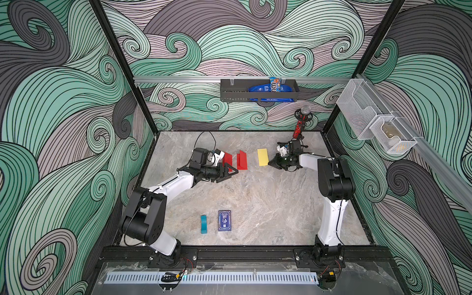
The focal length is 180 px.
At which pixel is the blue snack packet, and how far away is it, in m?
(275, 85), 0.917 m
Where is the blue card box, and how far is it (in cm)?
(224, 217), 84.7 cm
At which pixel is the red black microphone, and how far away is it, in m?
(304, 114), 0.971 m
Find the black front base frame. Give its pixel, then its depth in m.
(131, 255), 0.767 m
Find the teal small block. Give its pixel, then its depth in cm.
(203, 218), 85.0 cm
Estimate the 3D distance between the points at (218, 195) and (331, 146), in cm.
83.6
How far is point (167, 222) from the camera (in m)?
0.847
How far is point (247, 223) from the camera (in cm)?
84.6
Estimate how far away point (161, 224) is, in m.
0.480
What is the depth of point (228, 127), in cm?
125.9
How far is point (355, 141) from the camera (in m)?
0.982
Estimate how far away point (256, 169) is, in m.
1.042
